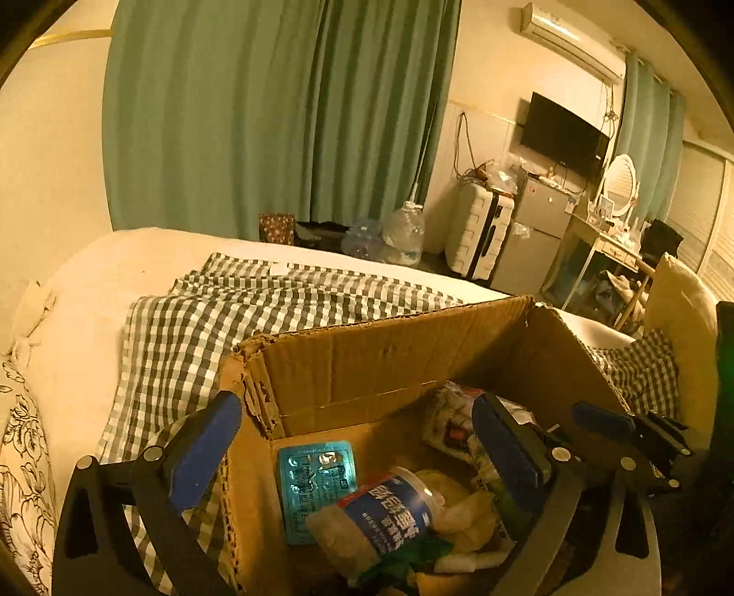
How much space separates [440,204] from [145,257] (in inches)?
72.25

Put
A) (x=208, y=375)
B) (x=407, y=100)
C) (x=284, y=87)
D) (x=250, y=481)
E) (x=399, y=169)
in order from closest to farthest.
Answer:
1. (x=250, y=481)
2. (x=208, y=375)
3. (x=284, y=87)
4. (x=407, y=100)
5. (x=399, y=169)

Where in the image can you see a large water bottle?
[404,233]

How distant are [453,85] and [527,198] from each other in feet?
2.96

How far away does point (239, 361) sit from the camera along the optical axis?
0.15 metres

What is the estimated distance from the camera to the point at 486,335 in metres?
0.24

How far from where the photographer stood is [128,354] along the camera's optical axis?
255 mm

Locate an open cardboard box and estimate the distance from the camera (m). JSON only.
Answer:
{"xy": [390, 348], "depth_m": 0.208}

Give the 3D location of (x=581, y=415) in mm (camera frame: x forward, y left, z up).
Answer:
(147, -164, -74)

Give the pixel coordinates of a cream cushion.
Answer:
(679, 329)

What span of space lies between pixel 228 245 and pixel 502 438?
21.24 inches

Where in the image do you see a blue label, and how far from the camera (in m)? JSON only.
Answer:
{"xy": [380, 513], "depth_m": 0.158}

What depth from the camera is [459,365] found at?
0.850ft

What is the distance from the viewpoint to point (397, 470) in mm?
195

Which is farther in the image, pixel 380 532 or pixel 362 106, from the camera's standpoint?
pixel 362 106

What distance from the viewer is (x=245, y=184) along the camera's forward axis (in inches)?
43.61

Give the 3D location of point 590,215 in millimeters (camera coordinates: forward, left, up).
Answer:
(1374, -1629, 688)

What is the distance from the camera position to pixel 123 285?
37.1cm

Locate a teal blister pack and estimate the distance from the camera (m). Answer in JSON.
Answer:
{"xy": [316, 486], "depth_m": 0.214}

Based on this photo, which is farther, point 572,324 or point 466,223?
point 466,223

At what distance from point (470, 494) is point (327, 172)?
2.05 m

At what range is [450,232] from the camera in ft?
5.84

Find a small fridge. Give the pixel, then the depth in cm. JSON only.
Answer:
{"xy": [537, 238], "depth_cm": 144.6}
